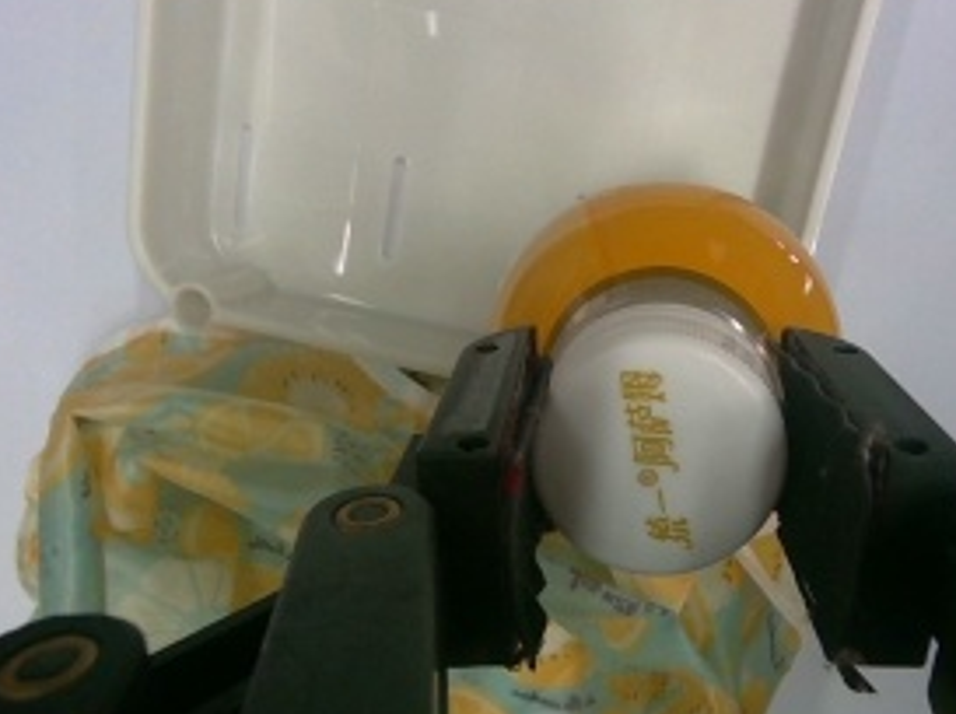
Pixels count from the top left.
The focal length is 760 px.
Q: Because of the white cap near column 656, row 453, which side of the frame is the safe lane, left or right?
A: left
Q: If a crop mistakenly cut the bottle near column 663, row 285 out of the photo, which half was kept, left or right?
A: left
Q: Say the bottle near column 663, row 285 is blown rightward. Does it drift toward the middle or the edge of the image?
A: the edge
